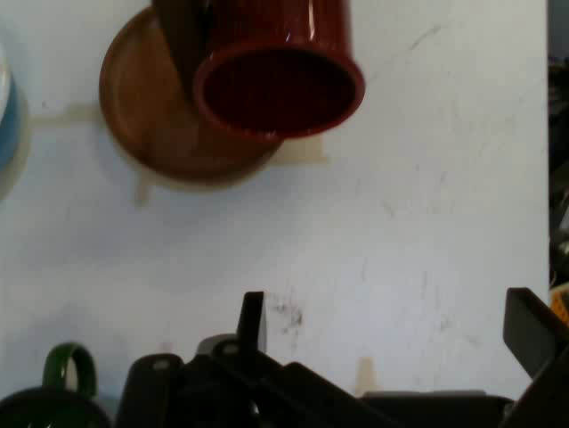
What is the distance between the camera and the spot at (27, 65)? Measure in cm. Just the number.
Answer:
42.7
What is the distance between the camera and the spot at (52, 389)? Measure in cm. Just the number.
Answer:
32.2
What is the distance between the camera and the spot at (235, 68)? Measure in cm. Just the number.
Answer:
36.9
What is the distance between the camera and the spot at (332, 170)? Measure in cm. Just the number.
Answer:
39.8
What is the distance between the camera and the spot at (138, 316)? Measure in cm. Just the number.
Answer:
37.6
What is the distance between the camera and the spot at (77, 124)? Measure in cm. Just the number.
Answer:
41.4
